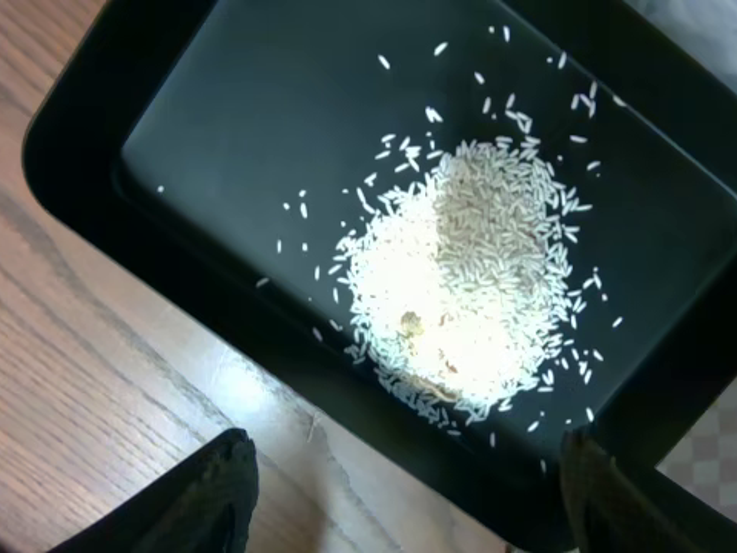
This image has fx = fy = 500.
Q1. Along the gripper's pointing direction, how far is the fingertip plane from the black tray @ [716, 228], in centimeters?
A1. 13.9 cm

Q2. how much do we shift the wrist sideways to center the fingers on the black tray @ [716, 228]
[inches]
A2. 5.5 in to the right

